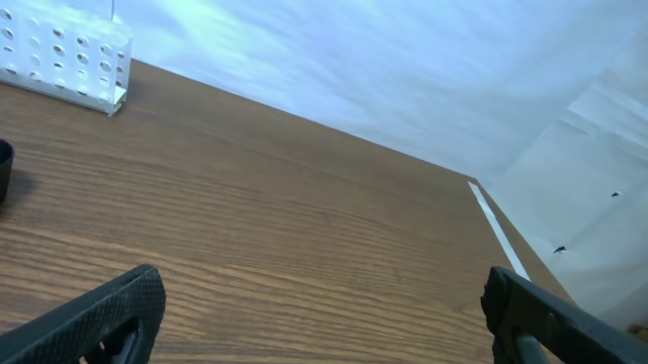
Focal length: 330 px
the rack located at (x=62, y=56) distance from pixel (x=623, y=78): 92.3 centimeters.
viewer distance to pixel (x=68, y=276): 23.5 centimeters.
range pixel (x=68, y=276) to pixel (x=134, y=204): 8.8 centimeters.
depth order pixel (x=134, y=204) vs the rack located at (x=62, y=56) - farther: The rack located at (x=62, y=56).
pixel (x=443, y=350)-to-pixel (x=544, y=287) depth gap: 18.3 centimeters.
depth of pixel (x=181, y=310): 24.9 centimeters.
